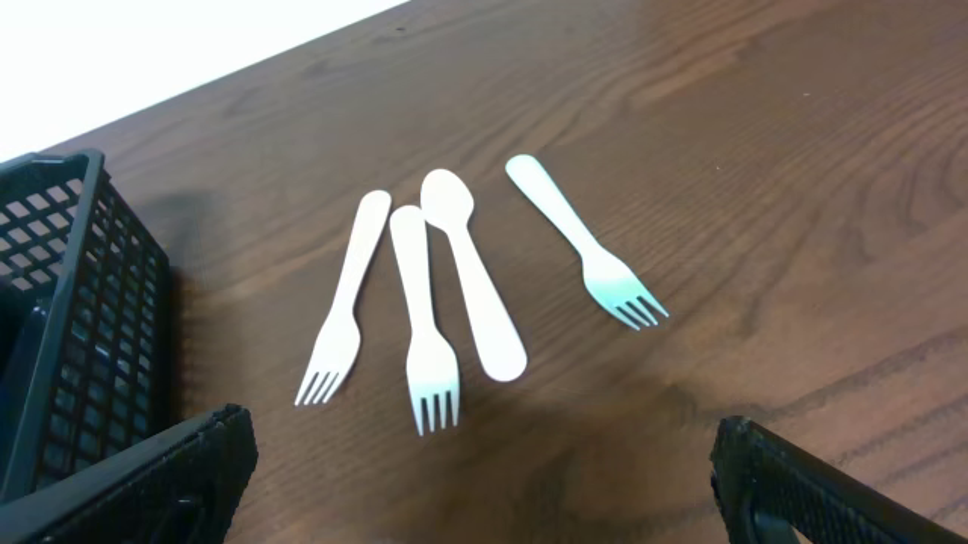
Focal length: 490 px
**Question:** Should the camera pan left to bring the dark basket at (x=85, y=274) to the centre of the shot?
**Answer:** Yes.

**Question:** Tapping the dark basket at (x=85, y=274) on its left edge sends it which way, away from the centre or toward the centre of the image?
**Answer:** Toward the centre.

